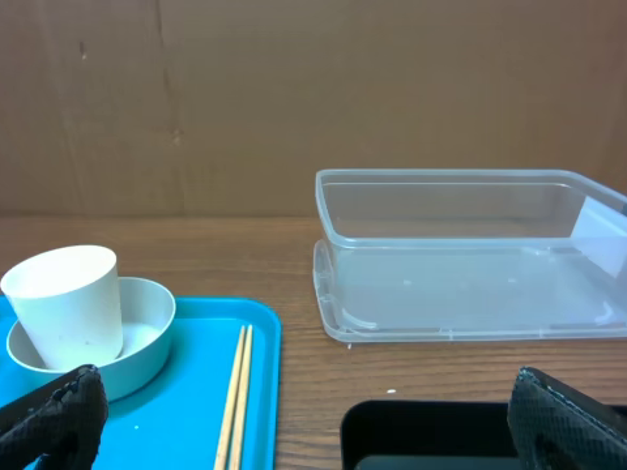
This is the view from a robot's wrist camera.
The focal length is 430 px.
**If you stood behind the camera looking the way it points, which hand would be on the side of the cup: left or right?**
left

**If the gripper must move toward the cup, should it shift right or left in this view?**
left

